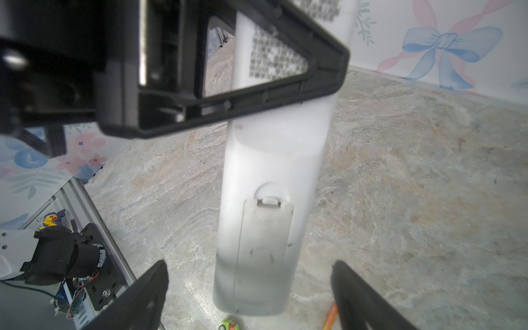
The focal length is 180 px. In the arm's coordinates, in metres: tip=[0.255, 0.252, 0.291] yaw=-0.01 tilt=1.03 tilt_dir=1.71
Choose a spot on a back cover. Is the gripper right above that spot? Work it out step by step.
Back cover: at (265, 243)
Spot straight below the gripper: (250, 271)
Error right in the image ≈ 0.010 m
Error up in the image ≈ 0.011 m
Image right, in the arm's axes = (cos(yaw), sin(yaw)) = (cos(-0.01), sin(-0.01)) = (1.000, -0.010)
Image up, in the arm's axes = (-sin(yaw), cos(yaw)) = (0.010, 1.000)
Move = error right · image right + error up · image up = 0.010 · (1.000, -0.010) + 0.011 · (0.010, 1.000) = (0.010, 0.011) m
Goal = tip + move = (0.255, 0.252) + (0.010, 0.011) = (0.265, 0.263) m
Length of the move = √(0.010² + 0.011²) = 0.015 m
Lined up (within 0.02 m)? 0.015 < 0.02, so yes
